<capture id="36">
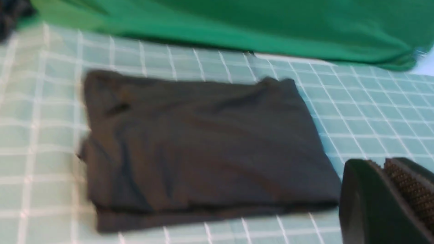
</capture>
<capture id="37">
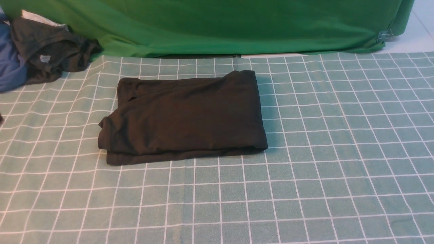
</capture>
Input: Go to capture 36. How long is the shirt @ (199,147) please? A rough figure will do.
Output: ~33cm
